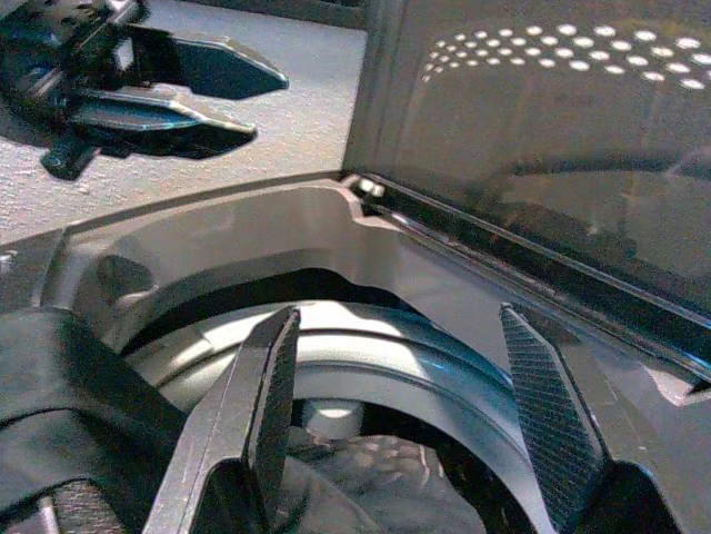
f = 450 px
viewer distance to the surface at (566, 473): 77 millimetres
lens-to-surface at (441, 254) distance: 361 millimetres
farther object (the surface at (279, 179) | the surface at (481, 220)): the surface at (279, 179)
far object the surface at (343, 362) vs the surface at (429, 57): the surface at (343, 362)
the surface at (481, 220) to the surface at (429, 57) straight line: 147 millimetres
